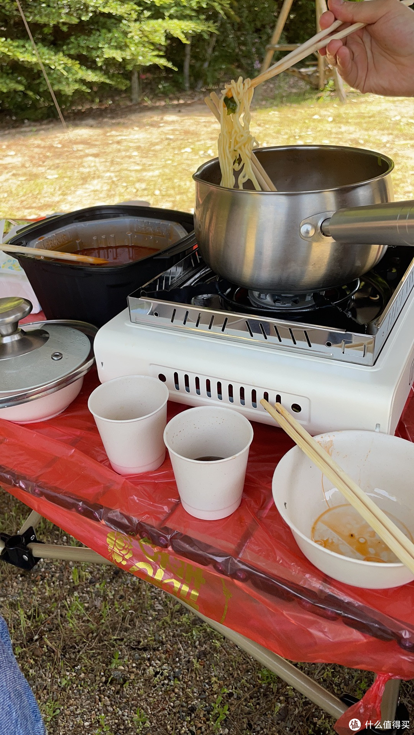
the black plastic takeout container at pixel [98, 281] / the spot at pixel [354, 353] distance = 274 mm
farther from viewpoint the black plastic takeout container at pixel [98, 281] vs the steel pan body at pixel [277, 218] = the black plastic takeout container
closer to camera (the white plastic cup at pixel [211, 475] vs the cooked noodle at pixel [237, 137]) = the white plastic cup
